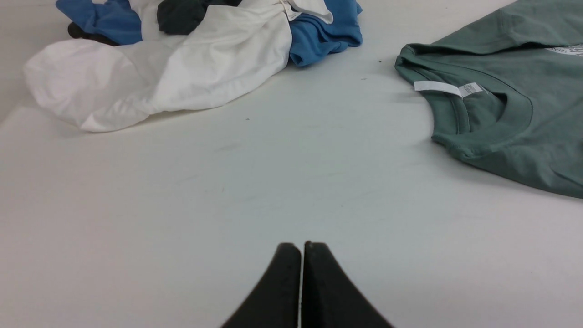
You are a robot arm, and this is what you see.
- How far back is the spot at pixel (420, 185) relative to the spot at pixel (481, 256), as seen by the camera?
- around 5.5 centimeters
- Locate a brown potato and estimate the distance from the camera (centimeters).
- not in the image
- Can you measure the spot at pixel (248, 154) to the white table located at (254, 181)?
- around 3.9 centimeters
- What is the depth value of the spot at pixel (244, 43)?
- around 47.3 centimeters
